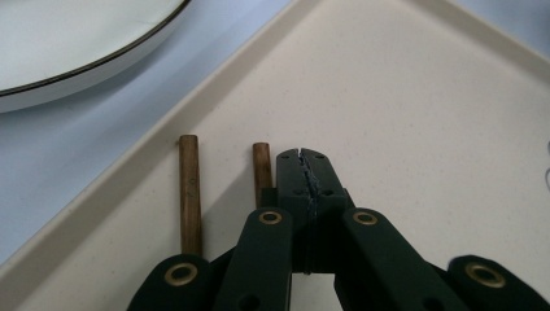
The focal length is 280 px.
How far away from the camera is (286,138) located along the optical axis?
5.01 inches

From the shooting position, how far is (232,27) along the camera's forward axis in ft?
0.499

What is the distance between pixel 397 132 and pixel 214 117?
0.296 ft

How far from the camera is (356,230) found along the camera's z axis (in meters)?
0.065

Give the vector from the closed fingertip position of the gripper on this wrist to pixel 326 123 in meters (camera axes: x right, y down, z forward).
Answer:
(0.015, -0.023, 0.021)

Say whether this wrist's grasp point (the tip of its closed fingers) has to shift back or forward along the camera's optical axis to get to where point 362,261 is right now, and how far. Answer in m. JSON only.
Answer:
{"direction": "back", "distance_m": 0.056}

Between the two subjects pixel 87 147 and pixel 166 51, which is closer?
pixel 87 147

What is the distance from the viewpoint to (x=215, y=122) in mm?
123

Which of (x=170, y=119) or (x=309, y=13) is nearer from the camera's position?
(x=170, y=119)

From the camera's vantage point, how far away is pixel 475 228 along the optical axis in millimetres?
127

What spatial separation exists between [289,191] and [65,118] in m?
0.099

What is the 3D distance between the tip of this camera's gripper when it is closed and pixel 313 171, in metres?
0.028

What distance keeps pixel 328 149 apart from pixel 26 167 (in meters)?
0.119

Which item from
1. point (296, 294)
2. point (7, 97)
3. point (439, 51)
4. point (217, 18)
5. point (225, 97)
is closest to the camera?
point (7, 97)

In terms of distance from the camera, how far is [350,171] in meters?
0.127

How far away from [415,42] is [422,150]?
7.8cm

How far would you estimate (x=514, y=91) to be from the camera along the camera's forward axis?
6.84 inches

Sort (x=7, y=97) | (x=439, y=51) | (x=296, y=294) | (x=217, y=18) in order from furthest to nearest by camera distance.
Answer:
(x=439, y=51)
(x=217, y=18)
(x=296, y=294)
(x=7, y=97)

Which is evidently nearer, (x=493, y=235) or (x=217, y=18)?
(x=493, y=235)

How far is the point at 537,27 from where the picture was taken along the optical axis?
0.695ft

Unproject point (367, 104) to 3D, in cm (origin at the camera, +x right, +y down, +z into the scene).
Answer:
(4.8, -2.7, 14.5)

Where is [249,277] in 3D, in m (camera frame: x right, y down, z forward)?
(-0.005, 0.022, 0.052)

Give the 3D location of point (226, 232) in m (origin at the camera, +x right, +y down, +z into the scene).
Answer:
(-0.018, 0.029, 0.106)

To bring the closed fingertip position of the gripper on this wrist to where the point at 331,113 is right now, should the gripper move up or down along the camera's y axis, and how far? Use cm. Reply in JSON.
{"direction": "up", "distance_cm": 2.8}

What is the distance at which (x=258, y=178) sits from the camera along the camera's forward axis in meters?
0.116

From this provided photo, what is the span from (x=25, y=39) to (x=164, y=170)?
3.24 inches

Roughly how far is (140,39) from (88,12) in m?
0.052
